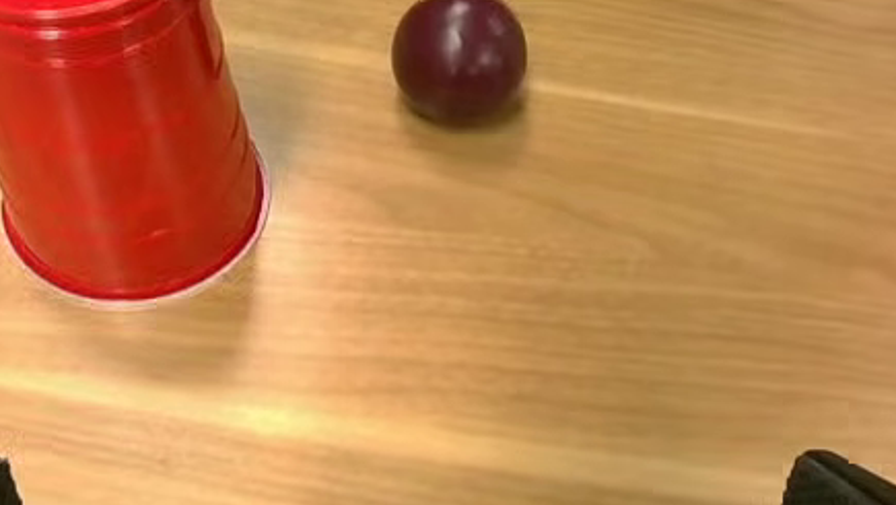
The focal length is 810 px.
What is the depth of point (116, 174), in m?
0.232
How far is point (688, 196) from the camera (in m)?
0.324
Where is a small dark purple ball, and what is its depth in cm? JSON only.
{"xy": [458, 46], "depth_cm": 30.3}
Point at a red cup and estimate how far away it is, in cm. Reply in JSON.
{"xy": [132, 182], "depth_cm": 23.6}
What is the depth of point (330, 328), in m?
0.276
